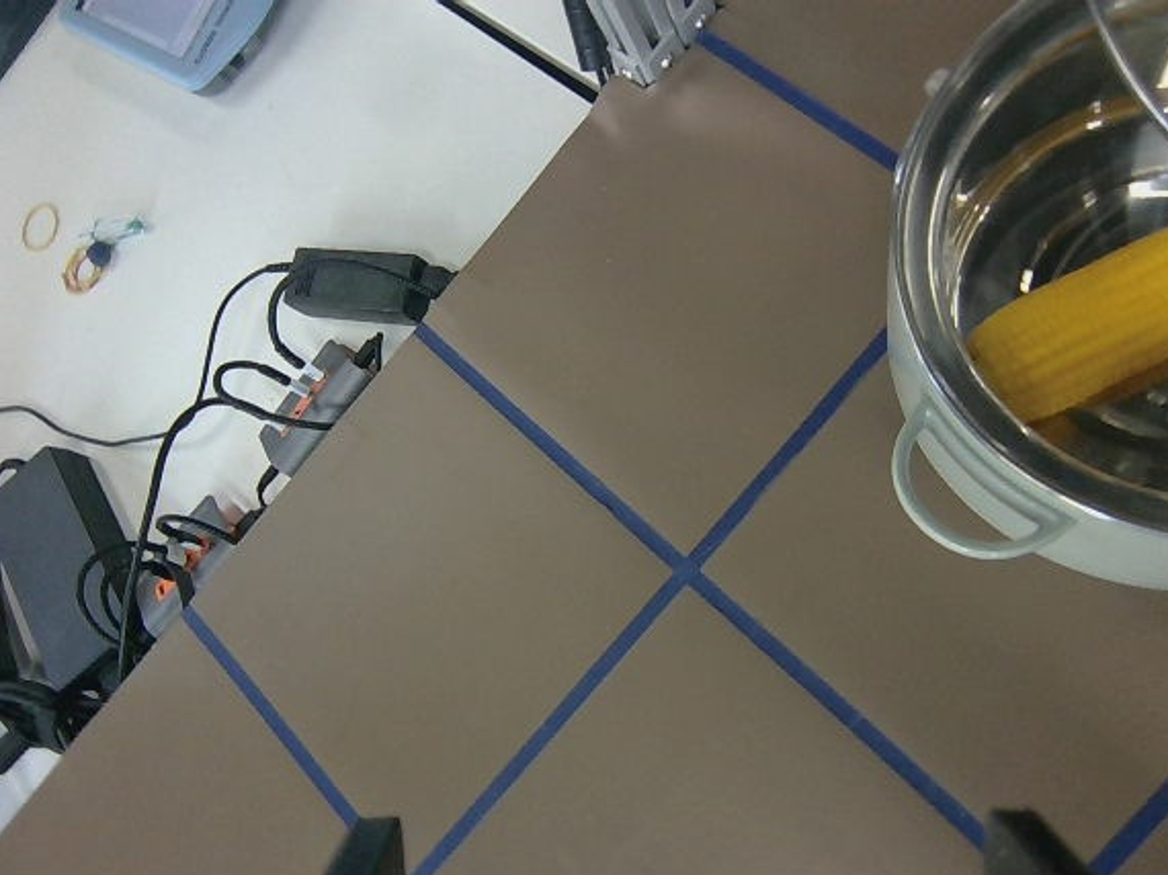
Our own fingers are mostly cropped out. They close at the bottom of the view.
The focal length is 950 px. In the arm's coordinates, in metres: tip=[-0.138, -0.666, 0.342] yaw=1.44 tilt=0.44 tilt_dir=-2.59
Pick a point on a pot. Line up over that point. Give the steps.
Pot: at (1037, 169)
Going straight down, the gripper lands at: (833, 757)
Gap right in the picture ≈ 0.114 m
Gap up in the picture ≈ 0.260 m
Picture right, in the arm's axes = (cos(yaw), sin(yaw)) = (cos(1.44), sin(1.44)) = (0.130, 0.991)
Picture up, in the arm's axes = (-sin(yaw), cos(yaw)) = (-0.991, 0.130)
Move = gap right × picture right + gap up × picture up = 0.114 × (0.130, 0.991) + 0.260 × (-0.991, 0.130) = (-0.243, 0.147) m
Goal = tip + move = (-0.138, -0.666) + (-0.243, 0.147) = (-0.381, -0.519) m
Distance to move = √((-0.243)² + 0.147²) = 0.284 m
Lined up already (within 0.02 m)? 0.284 ≥ 0.02, so no
